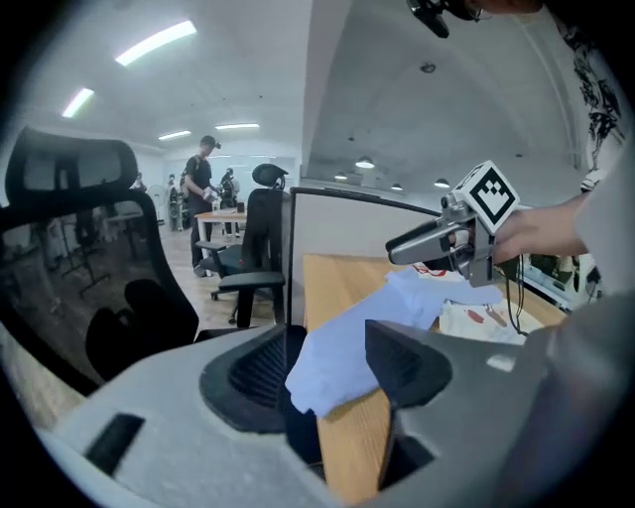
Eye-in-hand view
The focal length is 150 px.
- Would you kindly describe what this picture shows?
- A wide-angle view past a gripper's dark jaws shows a light blue fabric item on a wooden table, with a hand holding another gripper on the right, and office chairs and a person standing in the background.
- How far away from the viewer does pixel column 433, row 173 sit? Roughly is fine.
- About 4.92 metres from the camera.
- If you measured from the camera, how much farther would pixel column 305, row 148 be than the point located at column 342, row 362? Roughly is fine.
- 2.76 metres behind.
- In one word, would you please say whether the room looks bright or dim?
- Bright
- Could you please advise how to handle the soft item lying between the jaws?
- Pinch an edge and lift gently.
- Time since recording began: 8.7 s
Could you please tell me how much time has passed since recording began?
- 8.7 seconds have passed since recording began.
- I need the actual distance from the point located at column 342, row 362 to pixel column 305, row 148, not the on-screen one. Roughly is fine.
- 3.71 metres or so.
